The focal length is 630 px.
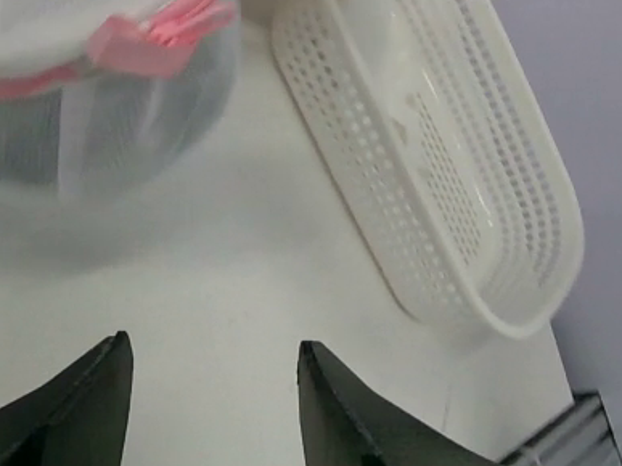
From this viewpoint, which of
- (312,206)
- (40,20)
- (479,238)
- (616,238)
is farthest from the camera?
(616,238)

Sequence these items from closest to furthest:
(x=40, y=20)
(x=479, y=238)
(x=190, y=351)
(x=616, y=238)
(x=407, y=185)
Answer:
(x=40, y=20) < (x=190, y=351) < (x=407, y=185) < (x=479, y=238) < (x=616, y=238)

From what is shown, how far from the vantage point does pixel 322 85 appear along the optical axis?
1.552 feet

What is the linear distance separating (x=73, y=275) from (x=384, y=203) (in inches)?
9.50

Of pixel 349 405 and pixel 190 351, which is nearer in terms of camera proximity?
pixel 349 405

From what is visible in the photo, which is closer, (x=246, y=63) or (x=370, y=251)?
(x=246, y=63)

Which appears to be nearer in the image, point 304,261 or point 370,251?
point 304,261

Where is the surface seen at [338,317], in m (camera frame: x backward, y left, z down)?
(-0.490, -0.020, 0.066)

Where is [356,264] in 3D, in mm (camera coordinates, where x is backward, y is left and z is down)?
(-520, -36, 26)

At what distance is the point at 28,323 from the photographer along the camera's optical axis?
320 mm

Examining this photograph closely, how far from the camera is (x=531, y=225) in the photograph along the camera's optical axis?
643 millimetres

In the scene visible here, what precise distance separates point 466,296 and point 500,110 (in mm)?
245

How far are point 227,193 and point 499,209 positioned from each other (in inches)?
13.06

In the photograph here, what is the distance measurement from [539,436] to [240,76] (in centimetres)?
46.7

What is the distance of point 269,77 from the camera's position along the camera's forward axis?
0.505 m

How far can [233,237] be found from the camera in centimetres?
43.7

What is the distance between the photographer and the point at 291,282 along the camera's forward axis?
0.465 metres

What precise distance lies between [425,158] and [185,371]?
34.6 cm

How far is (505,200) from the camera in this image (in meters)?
0.661

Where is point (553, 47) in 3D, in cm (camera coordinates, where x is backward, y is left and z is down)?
(-72.4, -26.0, -19.9)

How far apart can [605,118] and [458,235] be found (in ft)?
0.701

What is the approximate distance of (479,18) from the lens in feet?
2.016

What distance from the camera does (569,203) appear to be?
0.632 m
